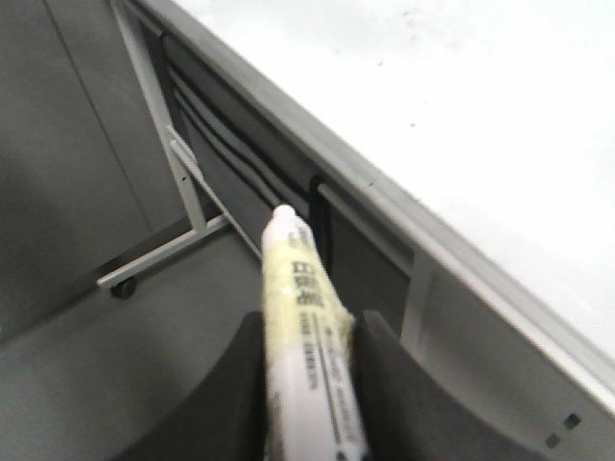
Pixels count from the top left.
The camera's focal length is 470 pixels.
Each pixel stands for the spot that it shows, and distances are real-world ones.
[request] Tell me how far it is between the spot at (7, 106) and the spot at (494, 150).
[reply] Around 87.7cm, point to point.
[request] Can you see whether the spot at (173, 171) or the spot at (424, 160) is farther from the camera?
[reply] The spot at (173, 171) lies farther out.
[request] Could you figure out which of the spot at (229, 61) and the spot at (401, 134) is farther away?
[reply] The spot at (229, 61) sits farther back.
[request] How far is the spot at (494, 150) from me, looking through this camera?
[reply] 26.4cm from the camera.
